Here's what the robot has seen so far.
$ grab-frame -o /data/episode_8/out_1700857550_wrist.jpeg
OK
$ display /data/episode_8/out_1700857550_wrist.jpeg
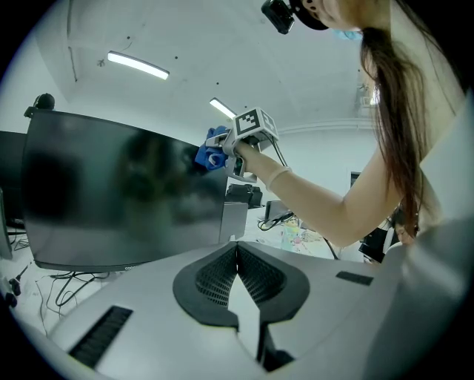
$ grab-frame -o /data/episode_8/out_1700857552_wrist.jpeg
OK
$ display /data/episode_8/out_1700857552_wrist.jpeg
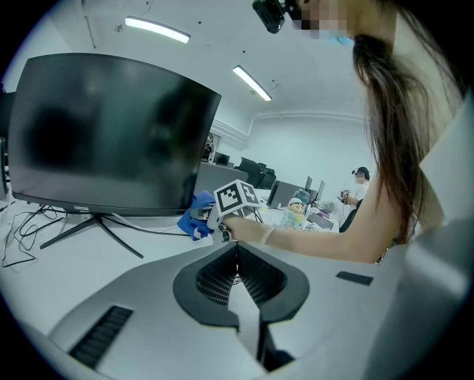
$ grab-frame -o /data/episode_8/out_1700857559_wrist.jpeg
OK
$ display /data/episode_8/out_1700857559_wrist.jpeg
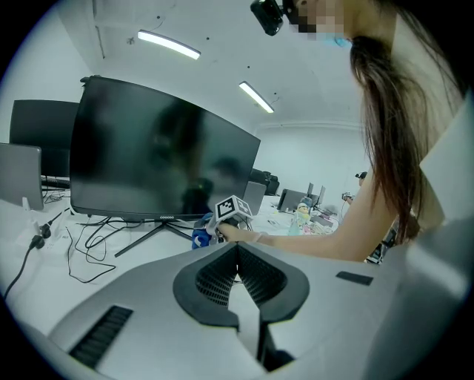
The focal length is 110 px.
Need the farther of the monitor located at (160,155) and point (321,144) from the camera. point (321,144)
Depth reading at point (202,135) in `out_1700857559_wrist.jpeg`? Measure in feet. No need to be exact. 1 foot
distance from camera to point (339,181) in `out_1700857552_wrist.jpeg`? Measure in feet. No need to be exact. 7 feet
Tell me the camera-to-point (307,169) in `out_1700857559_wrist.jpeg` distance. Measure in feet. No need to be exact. 9 feet
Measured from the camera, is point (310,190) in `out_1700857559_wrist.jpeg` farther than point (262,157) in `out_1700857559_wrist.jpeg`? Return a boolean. false
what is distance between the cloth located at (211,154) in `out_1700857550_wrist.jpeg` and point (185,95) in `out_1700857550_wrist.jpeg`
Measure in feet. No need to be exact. 10 feet
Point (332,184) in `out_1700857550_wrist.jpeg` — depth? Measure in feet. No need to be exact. 7 feet
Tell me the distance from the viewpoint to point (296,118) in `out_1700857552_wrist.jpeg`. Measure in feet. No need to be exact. 9 feet
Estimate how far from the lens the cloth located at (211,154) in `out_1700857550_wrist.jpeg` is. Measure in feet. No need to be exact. 1 foot
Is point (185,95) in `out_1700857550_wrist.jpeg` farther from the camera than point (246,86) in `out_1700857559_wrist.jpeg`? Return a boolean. true
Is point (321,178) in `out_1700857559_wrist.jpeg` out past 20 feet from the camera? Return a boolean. false
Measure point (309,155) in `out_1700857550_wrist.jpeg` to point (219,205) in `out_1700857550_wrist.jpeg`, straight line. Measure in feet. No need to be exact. 10 feet
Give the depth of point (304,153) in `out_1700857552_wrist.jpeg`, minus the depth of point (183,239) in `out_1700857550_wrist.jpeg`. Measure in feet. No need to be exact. 7 feet
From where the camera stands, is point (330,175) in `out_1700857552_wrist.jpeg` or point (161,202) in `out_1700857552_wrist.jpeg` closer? point (161,202) in `out_1700857552_wrist.jpeg`
